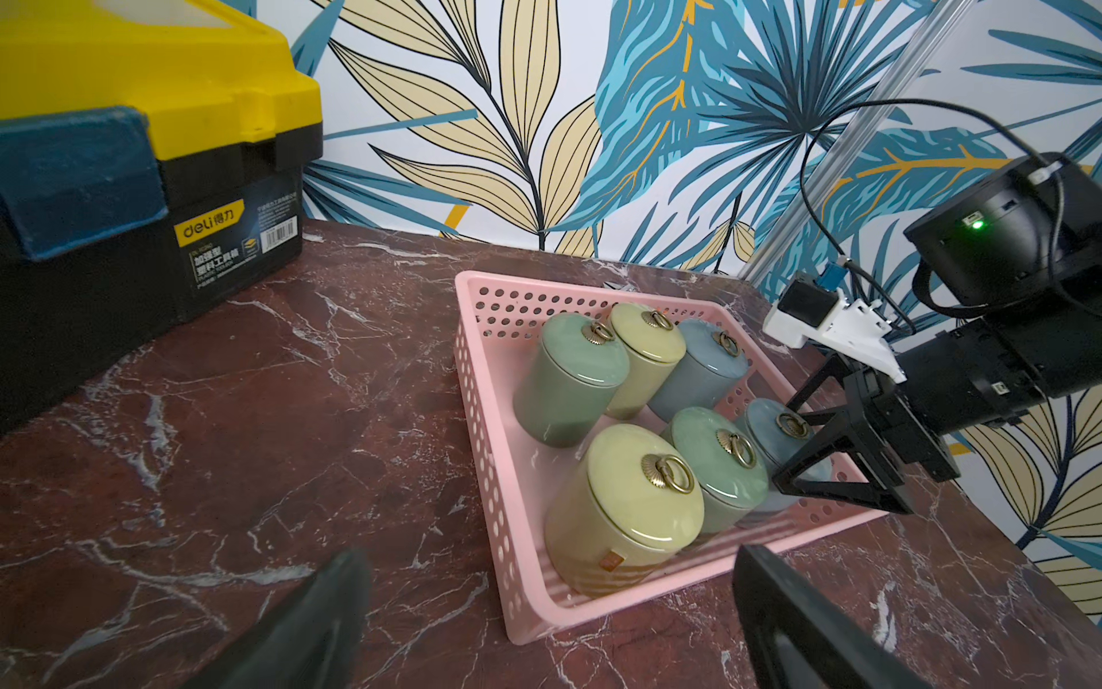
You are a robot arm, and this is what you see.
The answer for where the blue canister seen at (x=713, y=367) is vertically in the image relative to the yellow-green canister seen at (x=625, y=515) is up.
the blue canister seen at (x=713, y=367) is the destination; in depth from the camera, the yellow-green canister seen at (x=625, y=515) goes farther
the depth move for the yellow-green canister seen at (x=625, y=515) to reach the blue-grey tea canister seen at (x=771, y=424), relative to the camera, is farther
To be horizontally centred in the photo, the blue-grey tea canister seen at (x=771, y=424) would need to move left.
